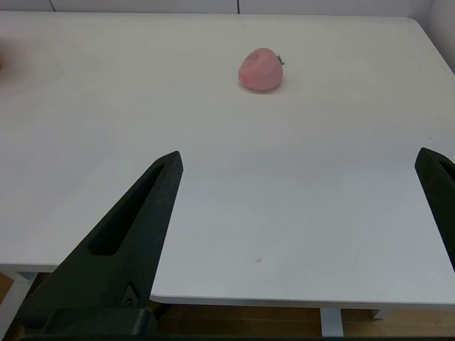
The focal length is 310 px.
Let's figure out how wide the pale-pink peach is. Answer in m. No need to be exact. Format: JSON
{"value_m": 0.06}
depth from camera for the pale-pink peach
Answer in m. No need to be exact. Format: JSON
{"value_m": 0.40}
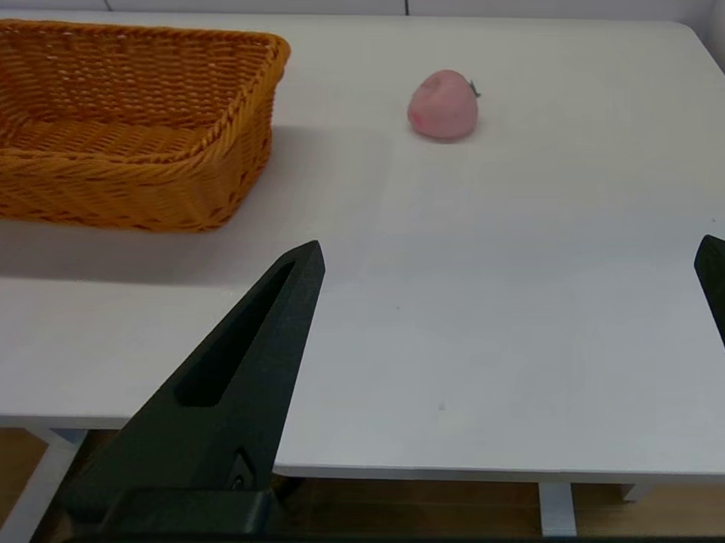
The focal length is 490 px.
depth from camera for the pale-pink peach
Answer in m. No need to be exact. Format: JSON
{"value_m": 0.40}
